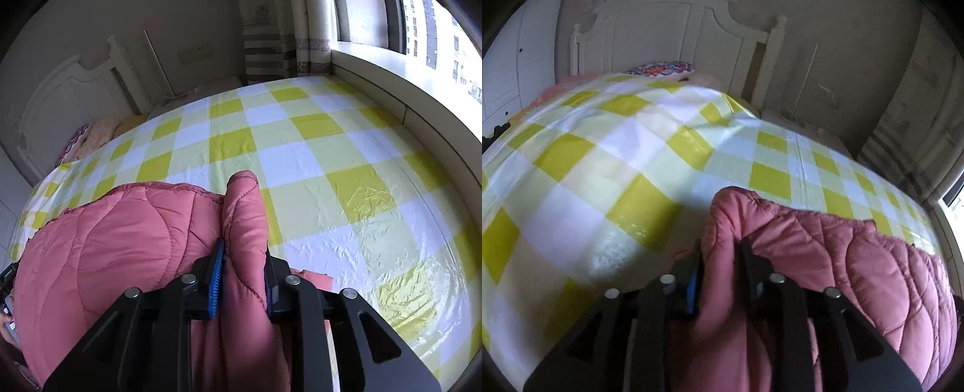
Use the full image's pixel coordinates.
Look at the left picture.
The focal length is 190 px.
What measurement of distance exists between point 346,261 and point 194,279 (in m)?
0.106

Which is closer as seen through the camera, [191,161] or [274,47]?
[191,161]

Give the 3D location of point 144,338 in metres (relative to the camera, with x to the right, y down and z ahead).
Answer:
(-0.038, 0.058, 0.054)

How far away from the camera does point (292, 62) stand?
42.9 cm

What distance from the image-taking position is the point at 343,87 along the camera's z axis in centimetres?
25.4

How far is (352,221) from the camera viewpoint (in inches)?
5.05

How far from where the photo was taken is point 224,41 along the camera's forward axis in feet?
2.443

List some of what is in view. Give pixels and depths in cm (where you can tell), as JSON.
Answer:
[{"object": "striped curtain", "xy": [271, 39]}, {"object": "glossy sheet", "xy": [301, 144], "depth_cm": 18.8}, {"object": "bright window", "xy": [422, 27]}]

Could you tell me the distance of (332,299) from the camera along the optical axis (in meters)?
0.067

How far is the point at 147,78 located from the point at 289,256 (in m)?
1.187

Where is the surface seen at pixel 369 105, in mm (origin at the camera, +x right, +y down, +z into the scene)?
(204, -142, 207)

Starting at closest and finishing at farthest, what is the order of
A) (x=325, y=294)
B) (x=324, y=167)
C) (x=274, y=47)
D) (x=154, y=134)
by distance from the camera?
(x=325, y=294) < (x=324, y=167) < (x=154, y=134) < (x=274, y=47)

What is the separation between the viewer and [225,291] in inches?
3.18

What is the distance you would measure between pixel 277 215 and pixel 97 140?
1120mm

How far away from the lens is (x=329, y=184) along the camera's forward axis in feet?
0.501

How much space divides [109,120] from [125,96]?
180 millimetres

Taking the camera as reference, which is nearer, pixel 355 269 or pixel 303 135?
pixel 355 269

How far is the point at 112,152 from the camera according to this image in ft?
0.980
